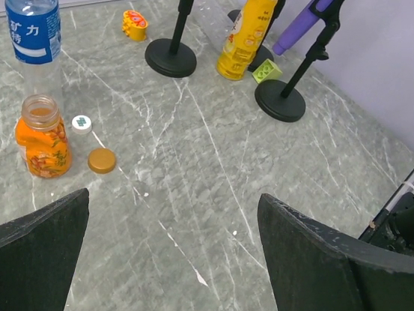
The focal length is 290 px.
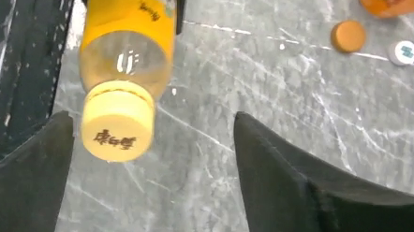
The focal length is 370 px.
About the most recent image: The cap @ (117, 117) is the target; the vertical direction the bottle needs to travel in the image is down.
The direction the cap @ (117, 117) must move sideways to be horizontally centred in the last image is right.
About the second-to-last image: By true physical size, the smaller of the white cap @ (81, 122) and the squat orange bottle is the white cap.
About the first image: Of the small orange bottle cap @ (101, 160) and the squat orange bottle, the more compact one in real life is the small orange bottle cap.
